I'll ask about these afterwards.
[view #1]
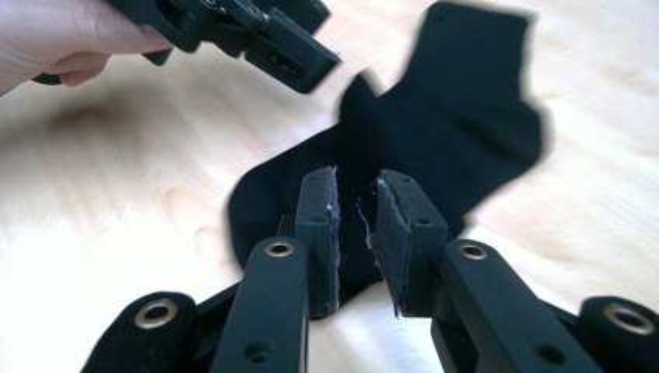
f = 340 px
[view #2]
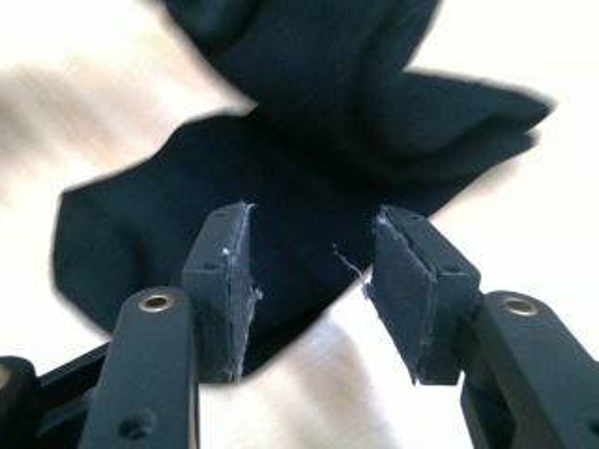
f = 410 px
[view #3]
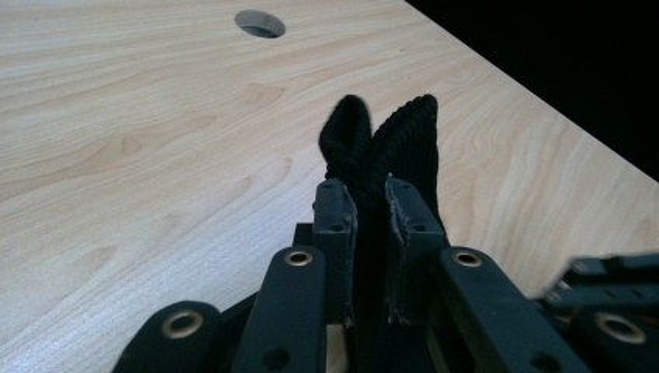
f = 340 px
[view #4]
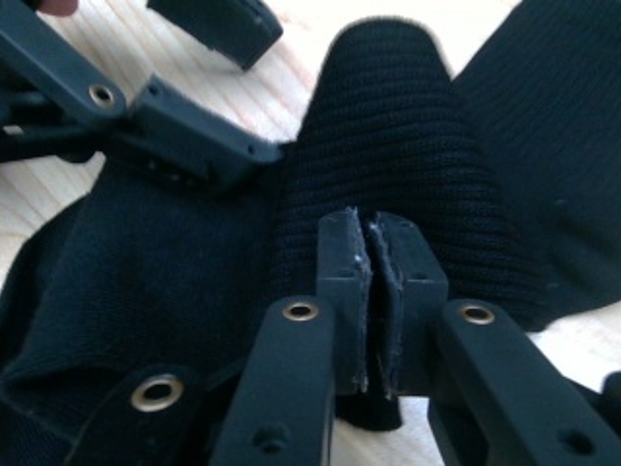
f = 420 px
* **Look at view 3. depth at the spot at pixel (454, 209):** 25.3 cm
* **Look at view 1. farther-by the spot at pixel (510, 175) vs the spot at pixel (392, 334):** 5.0 cm
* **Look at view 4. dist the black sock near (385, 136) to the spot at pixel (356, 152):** 0.7 cm
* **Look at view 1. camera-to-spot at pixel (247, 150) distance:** 19.3 cm
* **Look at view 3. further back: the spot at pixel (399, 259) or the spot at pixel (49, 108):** The spot at pixel (49, 108)
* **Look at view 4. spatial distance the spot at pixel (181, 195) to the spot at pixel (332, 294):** 5.4 cm
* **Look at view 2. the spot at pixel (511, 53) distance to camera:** 19.9 cm
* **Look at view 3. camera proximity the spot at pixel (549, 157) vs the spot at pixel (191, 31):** The spot at pixel (191, 31)
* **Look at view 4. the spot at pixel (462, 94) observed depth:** 15.7 cm
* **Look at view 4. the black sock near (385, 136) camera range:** 9.2 cm
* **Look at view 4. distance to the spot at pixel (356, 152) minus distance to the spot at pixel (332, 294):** 2.2 cm
